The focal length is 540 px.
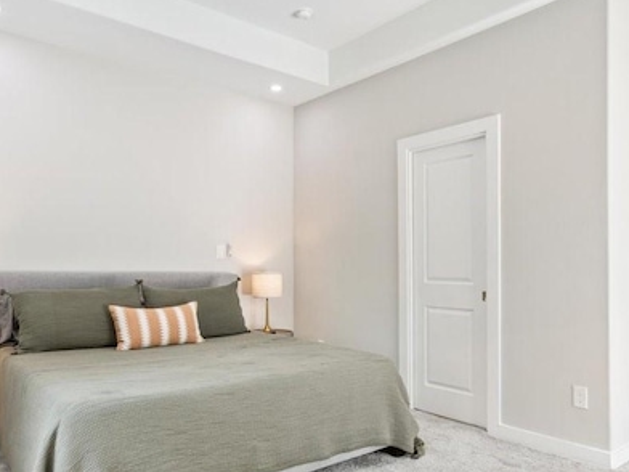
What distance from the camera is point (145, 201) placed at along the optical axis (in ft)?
14.1

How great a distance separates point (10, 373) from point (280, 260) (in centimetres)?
268

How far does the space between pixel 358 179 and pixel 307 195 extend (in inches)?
27.3

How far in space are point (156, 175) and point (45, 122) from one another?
0.88 metres

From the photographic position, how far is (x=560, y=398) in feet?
10.1

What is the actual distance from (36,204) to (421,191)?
9.05 ft

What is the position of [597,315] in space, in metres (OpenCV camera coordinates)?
(1.54, 0.43, 2.96)

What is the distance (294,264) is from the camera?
521cm

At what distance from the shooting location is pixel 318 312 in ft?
16.1

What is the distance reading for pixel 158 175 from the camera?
14.4ft

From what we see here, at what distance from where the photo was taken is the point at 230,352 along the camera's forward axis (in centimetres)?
322

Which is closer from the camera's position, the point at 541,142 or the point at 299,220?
the point at 541,142

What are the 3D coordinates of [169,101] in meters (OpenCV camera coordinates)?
(-1.19, -1.09, 4.48)

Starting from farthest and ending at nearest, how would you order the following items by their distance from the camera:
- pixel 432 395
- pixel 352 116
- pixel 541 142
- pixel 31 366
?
1. pixel 352 116
2. pixel 432 395
3. pixel 541 142
4. pixel 31 366

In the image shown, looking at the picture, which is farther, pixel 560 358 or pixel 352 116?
pixel 352 116

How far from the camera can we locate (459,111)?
375cm

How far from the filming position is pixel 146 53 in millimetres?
3988

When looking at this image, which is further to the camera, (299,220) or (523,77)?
(299,220)

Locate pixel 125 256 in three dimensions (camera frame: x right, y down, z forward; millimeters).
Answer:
(-1458, 157, 4175)

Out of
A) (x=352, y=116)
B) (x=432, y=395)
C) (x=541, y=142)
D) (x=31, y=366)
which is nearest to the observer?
(x=31, y=366)

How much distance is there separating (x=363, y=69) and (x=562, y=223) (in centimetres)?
199

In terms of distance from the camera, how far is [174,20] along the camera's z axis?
3708 millimetres

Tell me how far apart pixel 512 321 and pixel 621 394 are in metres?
0.69
